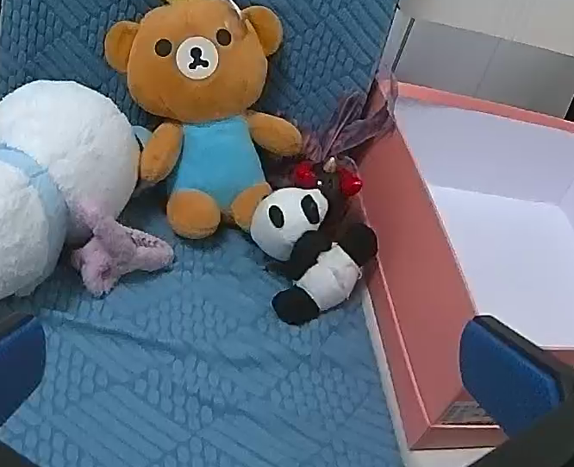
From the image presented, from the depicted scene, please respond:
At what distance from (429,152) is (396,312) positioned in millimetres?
246

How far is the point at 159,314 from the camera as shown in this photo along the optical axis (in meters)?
0.502

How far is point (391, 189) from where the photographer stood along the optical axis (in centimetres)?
56.5

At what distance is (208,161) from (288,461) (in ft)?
0.859

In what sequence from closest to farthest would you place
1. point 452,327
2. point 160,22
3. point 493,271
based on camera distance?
point 452,327
point 160,22
point 493,271

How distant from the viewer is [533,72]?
1.005m

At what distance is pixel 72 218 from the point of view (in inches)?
19.30

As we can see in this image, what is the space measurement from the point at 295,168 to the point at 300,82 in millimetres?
99

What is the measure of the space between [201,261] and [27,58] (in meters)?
0.258

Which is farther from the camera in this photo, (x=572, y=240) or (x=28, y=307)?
(x=572, y=240)

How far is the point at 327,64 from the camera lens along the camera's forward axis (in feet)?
1.972

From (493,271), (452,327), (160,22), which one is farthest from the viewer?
(493,271)

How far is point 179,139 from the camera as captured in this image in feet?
1.820

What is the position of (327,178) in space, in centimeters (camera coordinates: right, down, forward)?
(3.5, -4.7, 55.8)

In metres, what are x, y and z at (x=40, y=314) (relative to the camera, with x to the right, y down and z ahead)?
(-0.185, 0.064, 0.466)

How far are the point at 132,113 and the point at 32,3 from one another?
0.143m

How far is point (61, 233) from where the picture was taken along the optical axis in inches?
18.50

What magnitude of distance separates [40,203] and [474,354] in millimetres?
376

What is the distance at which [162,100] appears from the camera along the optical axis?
538mm

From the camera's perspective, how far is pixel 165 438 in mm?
422

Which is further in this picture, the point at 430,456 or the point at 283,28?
the point at 283,28

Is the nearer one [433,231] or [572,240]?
[433,231]

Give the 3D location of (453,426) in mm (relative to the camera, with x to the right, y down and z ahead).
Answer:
(119, 139, 442)
